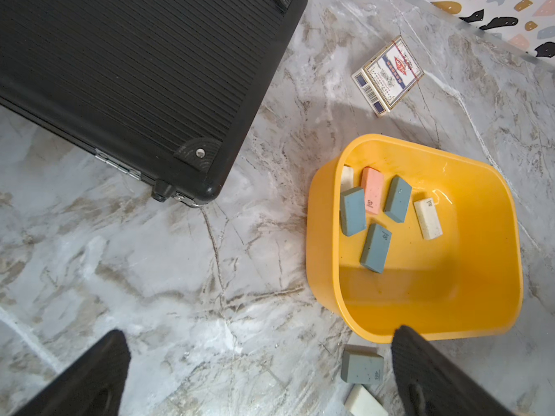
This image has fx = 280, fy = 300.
To line the gripper up with the black case @ (83, 36) in its own frame, it must move 87 millimeters up.
With the gripper as reference, the black case @ (83, 36) sits to the left.
The photo places the black case @ (83, 36) at a depth of 177 millimeters.
